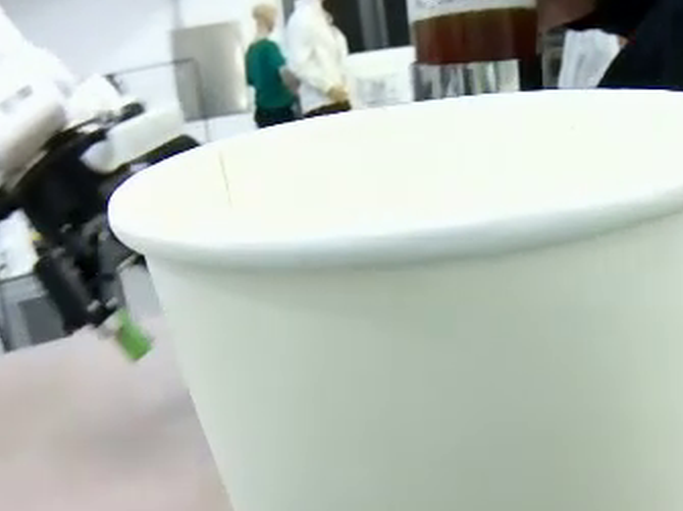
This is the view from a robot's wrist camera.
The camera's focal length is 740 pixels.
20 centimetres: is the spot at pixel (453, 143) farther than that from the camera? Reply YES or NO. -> NO
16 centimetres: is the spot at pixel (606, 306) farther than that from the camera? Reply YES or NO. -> NO
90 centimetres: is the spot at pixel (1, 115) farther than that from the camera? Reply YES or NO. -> NO
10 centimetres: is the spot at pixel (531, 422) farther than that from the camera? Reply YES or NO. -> NO
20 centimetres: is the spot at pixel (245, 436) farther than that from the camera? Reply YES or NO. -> NO
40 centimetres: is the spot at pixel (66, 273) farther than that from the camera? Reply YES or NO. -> YES
